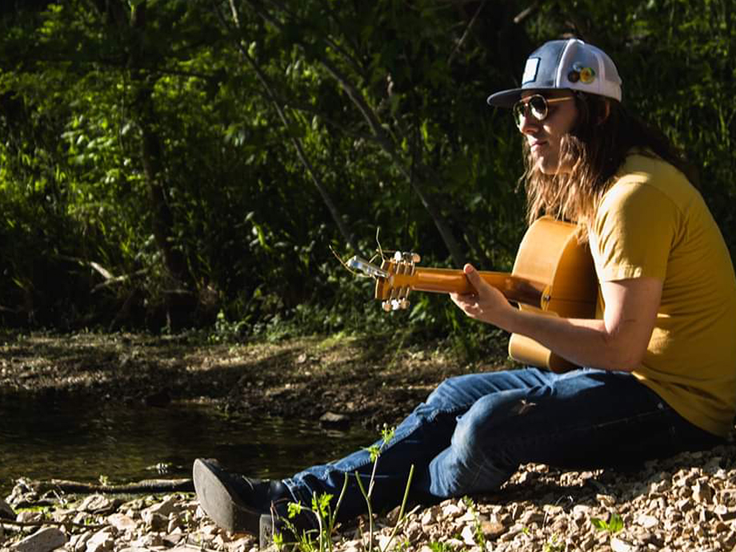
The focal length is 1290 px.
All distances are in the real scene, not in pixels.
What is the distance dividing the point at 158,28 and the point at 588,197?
11.3 feet

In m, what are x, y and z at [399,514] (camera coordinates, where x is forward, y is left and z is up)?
(3.51, -0.09, -0.65)

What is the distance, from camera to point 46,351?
25.4 feet

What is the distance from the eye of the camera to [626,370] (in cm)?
331

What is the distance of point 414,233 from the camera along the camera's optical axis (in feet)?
24.2

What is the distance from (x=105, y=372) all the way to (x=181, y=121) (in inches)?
75.8

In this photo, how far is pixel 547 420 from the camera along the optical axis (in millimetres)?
3457

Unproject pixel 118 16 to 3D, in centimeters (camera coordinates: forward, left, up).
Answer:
(802, 155, 161)

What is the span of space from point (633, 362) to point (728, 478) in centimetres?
41

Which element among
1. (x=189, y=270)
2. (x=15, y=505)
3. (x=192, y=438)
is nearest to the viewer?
(x=15, y=505)

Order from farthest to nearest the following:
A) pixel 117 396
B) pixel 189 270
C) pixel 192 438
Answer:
pixel 189 270, pixel 117 396, pixel 192 438

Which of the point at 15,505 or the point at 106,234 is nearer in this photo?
the point at 15,505

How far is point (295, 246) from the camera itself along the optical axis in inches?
318

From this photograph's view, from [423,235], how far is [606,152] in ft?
13.3

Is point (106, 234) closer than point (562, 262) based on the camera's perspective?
No

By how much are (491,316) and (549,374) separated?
449mm

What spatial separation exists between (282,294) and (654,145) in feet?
15.8

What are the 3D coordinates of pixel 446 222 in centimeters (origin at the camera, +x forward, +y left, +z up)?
(679, -41, 28)

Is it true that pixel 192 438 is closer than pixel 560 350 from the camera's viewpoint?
No

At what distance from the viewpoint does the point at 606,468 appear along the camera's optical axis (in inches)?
145

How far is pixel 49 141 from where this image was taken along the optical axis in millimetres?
9172

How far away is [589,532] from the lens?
3188 mm

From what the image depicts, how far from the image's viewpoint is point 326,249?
801 cm
